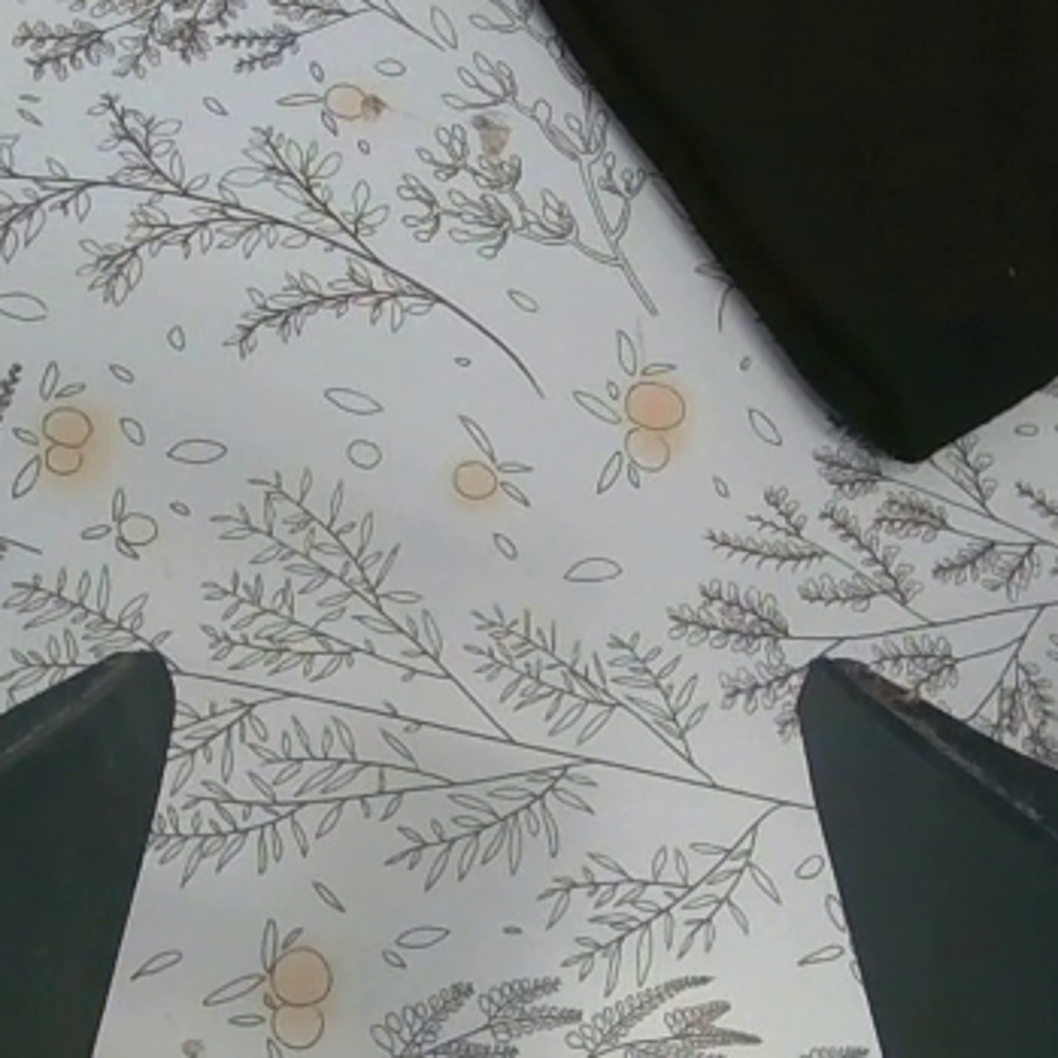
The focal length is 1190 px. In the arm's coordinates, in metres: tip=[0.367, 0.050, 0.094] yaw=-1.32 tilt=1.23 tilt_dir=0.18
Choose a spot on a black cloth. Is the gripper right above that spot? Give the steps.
Black cloth: at (974, 74)
Spot straight below the gripper: (405, 774)
Error right in the image ≈ 0.118 m
Error up in the image ≈ 0.156 m
Image right, in the arm's axes = (cos(yaw), sin(yaw)) = (cos(-1.32), sin(-1.32)) = (0.248, -0.969)
Image up, in the arm's axes = (-sin(yaw), cos(yaw)) = (0.969, 0.248)
Move = error right * image right + error up * image up = 0.118 * (0.248, -0.969) + 0.156 * (0.969, 0.248) = (0.180, -0.076) m
Goal = tip + move = (0.367, 0.050) + (0.180, -0.076) = (0.547, -0.026) m
Length of the move = sqrt(0.180^2 + (-0.076)^2) = 0.195 m
Lined up (within 0.02 m)? 0.195 >= 0.02, so no
